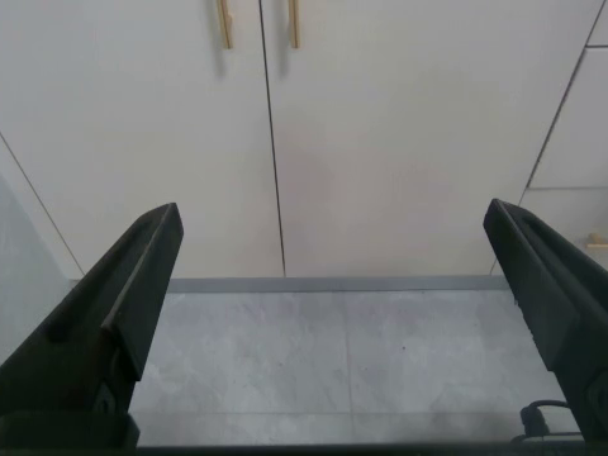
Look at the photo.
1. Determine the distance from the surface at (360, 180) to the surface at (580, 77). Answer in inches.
Looks like 13.4 inches.
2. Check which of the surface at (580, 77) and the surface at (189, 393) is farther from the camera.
The surface at (189, 393), by depth.
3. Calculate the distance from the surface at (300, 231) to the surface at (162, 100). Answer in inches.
About 12.8 inches, straight-line.
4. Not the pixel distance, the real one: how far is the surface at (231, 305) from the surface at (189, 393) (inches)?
They're about 8.4 inches apart.
